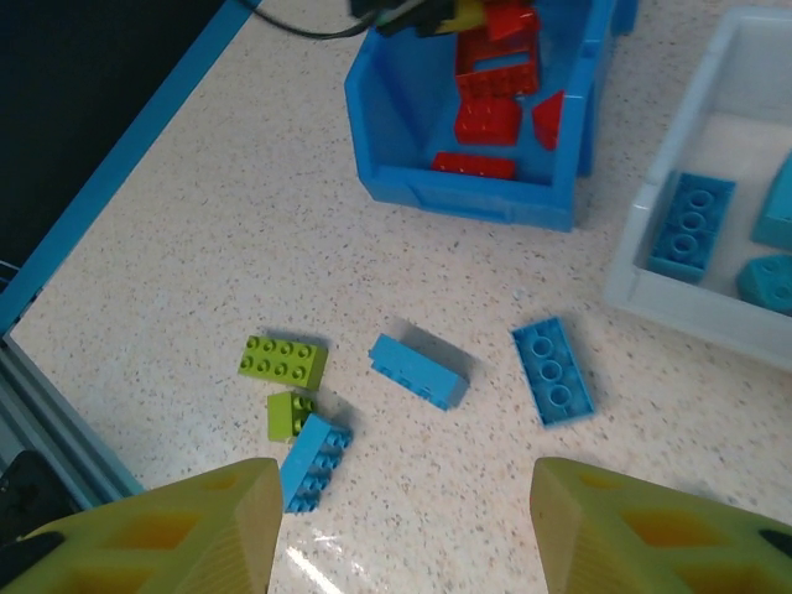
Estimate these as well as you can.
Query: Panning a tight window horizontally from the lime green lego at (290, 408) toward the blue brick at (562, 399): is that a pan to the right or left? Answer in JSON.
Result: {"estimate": "right"}
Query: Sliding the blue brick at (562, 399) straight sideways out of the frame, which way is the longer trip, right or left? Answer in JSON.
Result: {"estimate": "left"}
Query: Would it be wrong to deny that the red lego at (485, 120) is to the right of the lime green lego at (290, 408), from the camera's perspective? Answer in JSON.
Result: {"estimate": "yes"}
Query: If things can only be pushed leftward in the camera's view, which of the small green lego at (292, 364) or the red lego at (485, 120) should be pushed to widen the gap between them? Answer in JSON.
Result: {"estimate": "the small green lego"}
